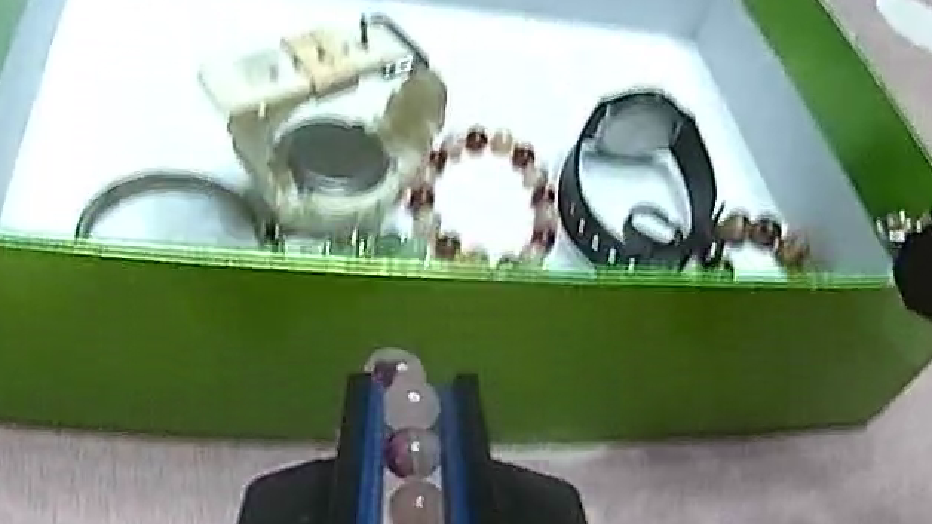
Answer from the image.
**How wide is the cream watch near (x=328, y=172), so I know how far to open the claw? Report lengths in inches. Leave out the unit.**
2.4

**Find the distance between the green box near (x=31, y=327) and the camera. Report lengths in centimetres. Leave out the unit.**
17.7

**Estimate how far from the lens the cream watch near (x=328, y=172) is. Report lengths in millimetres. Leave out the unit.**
268

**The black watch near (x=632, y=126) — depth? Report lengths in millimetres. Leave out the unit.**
314

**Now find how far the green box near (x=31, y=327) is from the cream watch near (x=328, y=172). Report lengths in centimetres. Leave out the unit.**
11.1

